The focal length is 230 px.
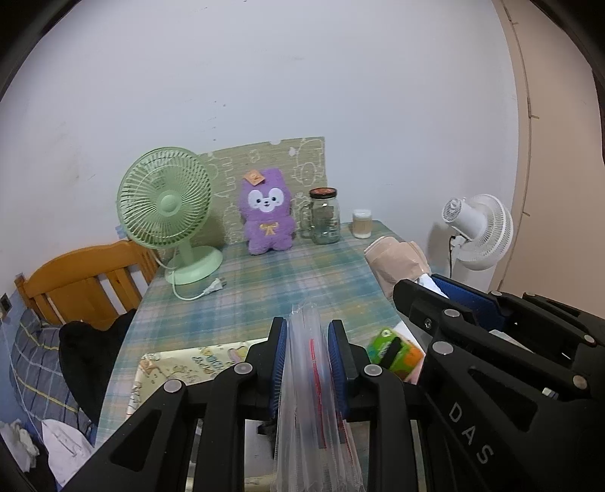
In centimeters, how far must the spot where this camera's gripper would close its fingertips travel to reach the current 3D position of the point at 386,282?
5.6

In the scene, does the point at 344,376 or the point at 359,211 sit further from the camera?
the point at 359,211

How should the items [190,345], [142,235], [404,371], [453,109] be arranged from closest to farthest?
[404,371], [190,345], [142,235], [453,109]

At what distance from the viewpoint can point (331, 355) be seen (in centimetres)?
10.2

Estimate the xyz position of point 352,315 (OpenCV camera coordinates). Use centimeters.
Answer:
(8.2, 8.7, 39.2)

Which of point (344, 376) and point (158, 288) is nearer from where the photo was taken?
point (344, 376)

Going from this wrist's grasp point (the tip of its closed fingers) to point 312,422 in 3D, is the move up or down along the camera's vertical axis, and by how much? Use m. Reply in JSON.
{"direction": "down", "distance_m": 0.030}

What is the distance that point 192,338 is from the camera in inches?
14.42

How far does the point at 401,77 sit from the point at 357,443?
2.947 feet

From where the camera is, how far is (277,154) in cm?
58.8

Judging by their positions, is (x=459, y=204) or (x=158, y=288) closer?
(x=158, y=288)

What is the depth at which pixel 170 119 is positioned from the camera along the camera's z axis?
1.498 feet

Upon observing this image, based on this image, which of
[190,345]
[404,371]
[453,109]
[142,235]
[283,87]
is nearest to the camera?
[404,371]

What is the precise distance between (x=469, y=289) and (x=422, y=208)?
0.795 meters

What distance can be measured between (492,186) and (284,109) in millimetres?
1000

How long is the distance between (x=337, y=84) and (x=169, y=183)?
1.700 feet

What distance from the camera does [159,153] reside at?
344mm

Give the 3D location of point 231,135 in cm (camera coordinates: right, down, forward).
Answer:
(-19.5, -34.4, 52.9)

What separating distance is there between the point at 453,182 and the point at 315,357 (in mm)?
951

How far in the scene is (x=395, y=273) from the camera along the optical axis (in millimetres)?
130

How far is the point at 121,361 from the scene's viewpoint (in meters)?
0.310

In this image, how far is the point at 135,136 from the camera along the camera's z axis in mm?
443

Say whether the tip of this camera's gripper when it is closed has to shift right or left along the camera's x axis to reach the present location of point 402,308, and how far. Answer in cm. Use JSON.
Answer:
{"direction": "right", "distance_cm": 5.3}

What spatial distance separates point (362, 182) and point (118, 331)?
1.016 meters

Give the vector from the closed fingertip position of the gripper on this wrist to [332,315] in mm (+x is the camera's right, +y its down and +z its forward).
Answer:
(48, 52, 266)

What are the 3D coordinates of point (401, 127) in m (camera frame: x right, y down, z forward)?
(0.309, -0.442, 0.610)

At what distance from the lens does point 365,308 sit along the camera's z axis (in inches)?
15.77
